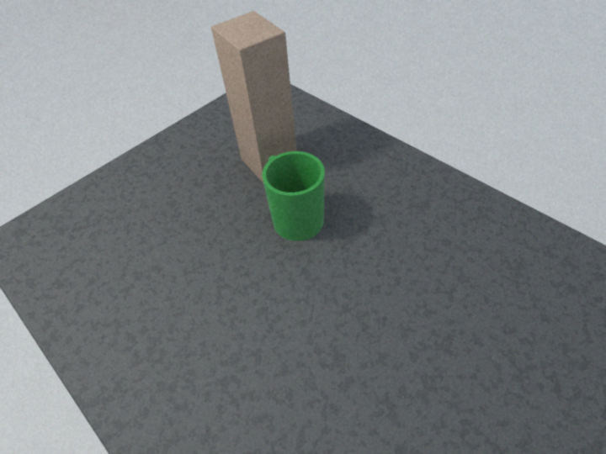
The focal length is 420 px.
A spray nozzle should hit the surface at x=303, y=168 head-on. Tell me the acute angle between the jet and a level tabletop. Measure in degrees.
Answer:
2
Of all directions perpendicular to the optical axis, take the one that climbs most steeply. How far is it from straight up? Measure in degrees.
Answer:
52
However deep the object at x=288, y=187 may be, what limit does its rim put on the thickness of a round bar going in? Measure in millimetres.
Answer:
67
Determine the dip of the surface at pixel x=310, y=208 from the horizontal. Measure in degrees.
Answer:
88
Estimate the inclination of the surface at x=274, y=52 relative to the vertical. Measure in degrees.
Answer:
0
